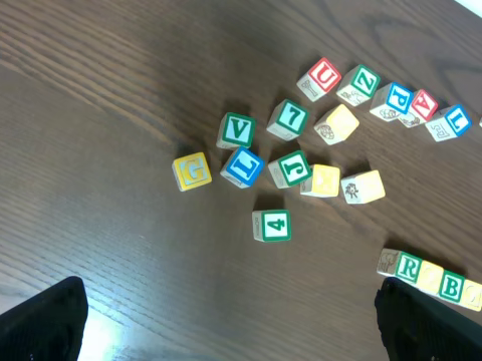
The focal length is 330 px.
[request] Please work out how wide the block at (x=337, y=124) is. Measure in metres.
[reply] 0.041 metres
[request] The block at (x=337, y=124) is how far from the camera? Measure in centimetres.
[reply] 34.9 centimetres
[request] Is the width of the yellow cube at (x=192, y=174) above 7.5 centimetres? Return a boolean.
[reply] false
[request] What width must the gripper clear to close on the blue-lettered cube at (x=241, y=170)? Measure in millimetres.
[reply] 32 millimetres
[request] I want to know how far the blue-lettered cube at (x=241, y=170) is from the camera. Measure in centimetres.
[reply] 32.0 centimetres
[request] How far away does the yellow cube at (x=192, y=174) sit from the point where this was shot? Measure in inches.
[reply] 12.2 inches
